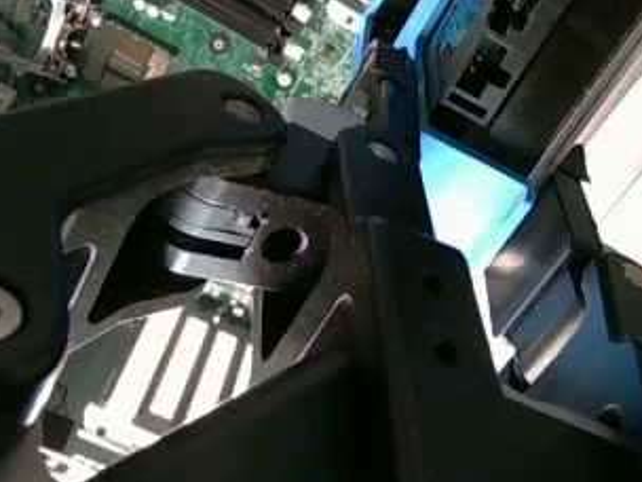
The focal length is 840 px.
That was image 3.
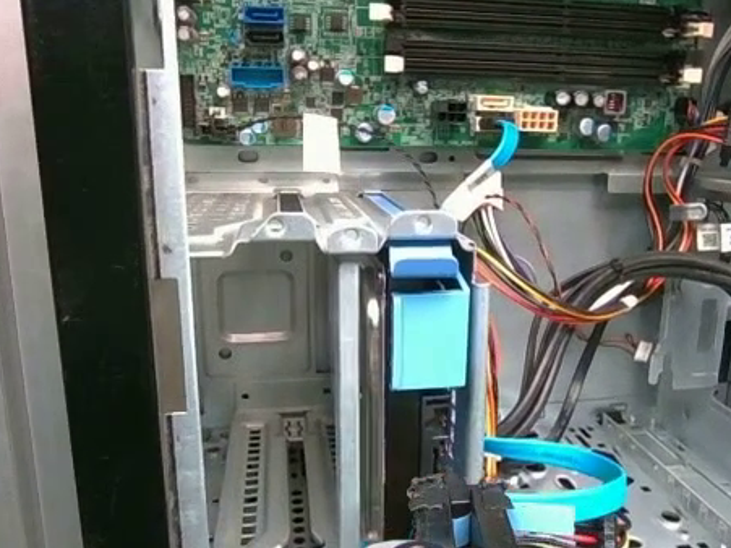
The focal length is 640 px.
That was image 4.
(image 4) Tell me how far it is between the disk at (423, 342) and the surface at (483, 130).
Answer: Approximately 156 mm.
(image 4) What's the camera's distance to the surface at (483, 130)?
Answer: About 297 mm.
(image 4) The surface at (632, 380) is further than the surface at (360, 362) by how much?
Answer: 183 mm farther.
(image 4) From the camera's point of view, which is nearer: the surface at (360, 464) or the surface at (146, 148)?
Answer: That would be the surface at (146, 148).
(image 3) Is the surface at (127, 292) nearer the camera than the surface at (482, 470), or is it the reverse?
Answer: The surface at (482, 470) is closest.
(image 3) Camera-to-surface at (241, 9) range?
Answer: Roughly 431 mm.
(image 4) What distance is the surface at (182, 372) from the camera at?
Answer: 154 mm.
